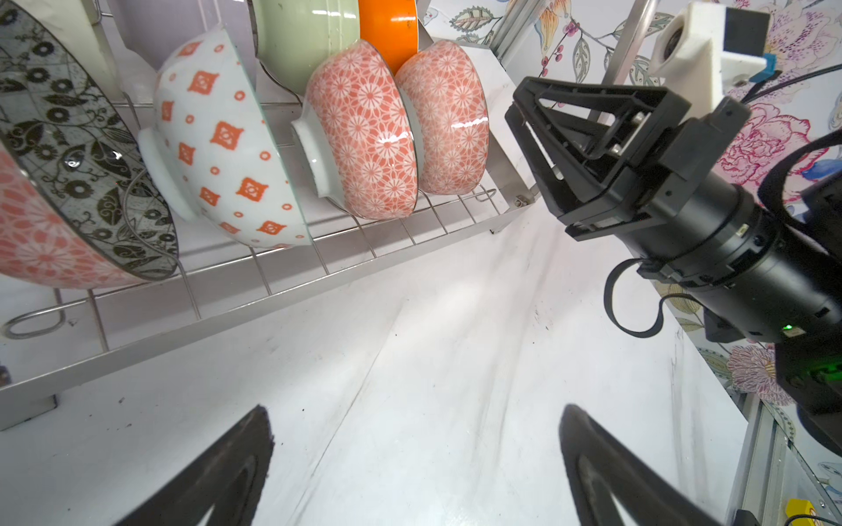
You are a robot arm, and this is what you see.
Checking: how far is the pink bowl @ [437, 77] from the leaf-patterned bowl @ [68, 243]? about 186 millimeters
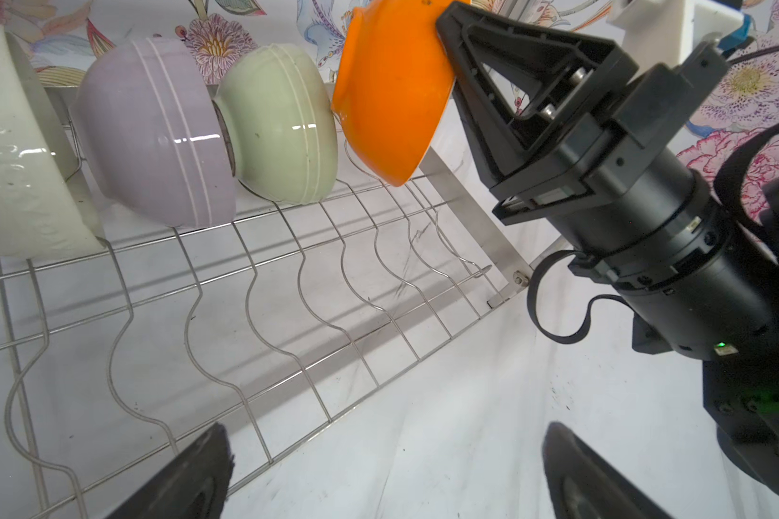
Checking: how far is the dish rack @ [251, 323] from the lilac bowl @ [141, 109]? about 149 millimeters
